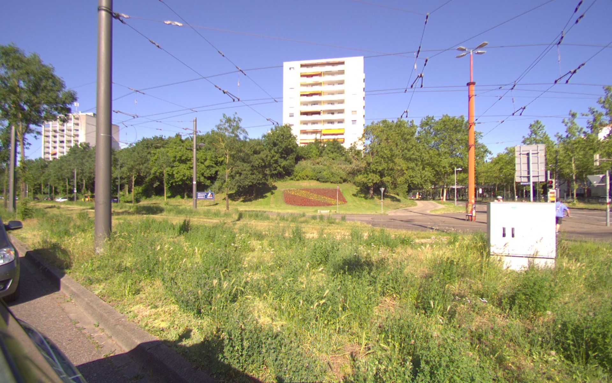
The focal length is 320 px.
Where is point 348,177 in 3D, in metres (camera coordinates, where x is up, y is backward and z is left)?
(2.18, -53.82, -8.05)

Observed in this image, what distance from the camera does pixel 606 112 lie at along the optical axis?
35.3 m

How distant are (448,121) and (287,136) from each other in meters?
39.2

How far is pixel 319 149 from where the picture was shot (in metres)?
63.3

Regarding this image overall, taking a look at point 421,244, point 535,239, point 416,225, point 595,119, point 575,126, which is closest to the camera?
point 535,239

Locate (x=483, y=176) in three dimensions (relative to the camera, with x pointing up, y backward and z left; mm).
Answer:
(3300, -79273, -45423)

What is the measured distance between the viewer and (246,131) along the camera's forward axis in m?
25.1

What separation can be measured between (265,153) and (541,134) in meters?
46.6

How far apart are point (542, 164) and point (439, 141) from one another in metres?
46.0

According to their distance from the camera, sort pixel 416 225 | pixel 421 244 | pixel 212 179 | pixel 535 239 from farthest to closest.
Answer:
pixel 212 179 → pixel 416 225 → pixel 421 244 → pixel 535 239

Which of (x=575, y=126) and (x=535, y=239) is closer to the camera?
(x=535, y=239)

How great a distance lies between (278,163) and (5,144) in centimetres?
3353

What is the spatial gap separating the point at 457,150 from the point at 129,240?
7145 cm

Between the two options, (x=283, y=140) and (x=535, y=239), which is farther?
(x=283, y=140)

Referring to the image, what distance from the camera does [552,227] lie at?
20.6ft

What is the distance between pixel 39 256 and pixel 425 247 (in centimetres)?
999

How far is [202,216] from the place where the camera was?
21.4 meters

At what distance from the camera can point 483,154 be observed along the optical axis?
7050 centimetres

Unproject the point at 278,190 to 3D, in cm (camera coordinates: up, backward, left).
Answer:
(2, -5108, 374)

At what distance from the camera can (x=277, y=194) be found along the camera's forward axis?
4945cm

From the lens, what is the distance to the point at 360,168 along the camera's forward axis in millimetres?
49209

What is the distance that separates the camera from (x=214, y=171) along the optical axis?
55.2 meters
